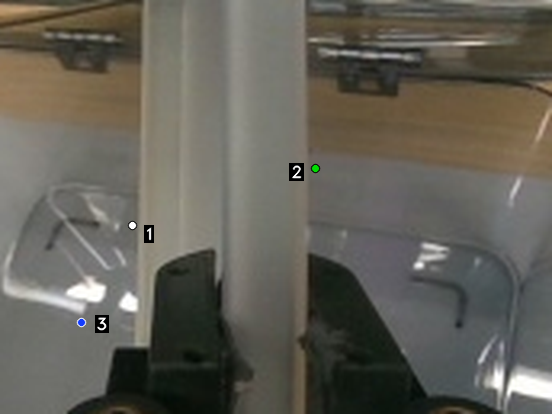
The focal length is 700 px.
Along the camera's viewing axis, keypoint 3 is 0.30 m out.
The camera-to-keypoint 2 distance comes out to 0.33 m.
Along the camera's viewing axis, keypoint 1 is 0.32 m out.
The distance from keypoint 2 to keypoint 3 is 0.13 m.
